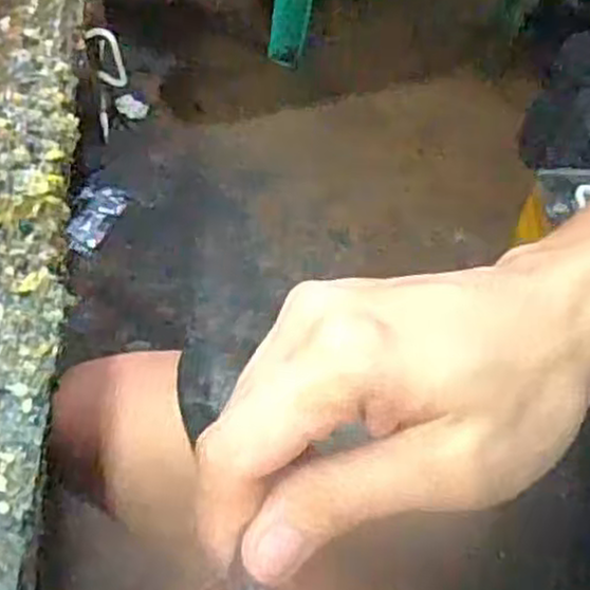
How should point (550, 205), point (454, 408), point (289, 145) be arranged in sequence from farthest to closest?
1. point (289, 145)
2. point (550, 205)
3. point (454, 408)

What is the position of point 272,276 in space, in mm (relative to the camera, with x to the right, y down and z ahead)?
(-35, -30, 1181)

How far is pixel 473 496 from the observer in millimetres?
241

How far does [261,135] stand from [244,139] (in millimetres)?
29

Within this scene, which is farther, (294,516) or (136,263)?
(136,263)

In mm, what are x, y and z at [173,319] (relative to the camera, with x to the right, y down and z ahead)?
(-172, 33, 1124)

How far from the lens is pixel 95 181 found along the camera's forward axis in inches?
46.50

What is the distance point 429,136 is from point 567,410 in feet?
3.670

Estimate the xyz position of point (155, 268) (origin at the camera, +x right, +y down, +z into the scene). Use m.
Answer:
(-0.204, -0.041, 1.154)

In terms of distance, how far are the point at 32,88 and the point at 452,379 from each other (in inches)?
13.54

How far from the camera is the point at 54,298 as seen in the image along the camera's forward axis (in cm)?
40.3

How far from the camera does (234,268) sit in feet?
3.874

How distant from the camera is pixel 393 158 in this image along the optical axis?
1.316m

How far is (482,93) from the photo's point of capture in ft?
4.423

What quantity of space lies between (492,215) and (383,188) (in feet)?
0.557

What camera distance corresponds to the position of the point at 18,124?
45.1 cm

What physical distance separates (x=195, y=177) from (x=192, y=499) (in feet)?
2.646

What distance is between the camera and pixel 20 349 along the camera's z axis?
0.389m

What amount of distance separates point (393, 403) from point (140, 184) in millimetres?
1025

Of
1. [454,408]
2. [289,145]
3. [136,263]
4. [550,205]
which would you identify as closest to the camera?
[454,408]

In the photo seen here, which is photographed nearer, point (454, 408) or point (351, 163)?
point (454, 408)

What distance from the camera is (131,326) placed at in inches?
43.18
